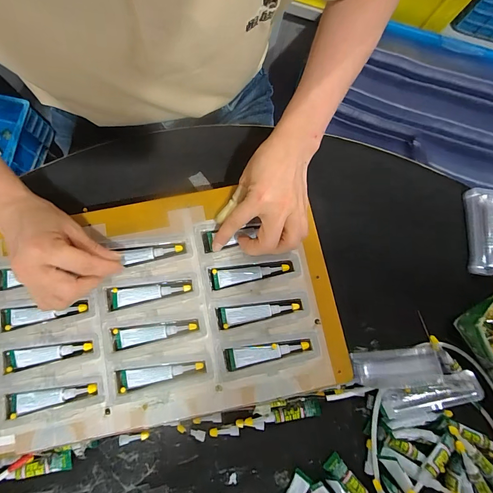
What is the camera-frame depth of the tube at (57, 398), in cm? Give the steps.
Opposite edges: (6, 407), (98, 391)
Physical span across the view ≈ 9.4 cm
Span in the image = √((98 - 6)² + (407 - 391)²) = 93 px
Focal length ≈ 310 px
Depth = focal length × physical span / span in the image = 310 × 9.4 / 93 = 31.3 cm
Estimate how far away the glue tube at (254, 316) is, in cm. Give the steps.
Opposite edges: (217, 317), (301, 309)
Physical span across the view ≈ 9.0 cm
Span in the image = √((301 - 217)² + (317 - 309)²) = 84 px
Depth = focal length × physical span / span in the image = 310 × 9.0 / 84 = 33.2 cm
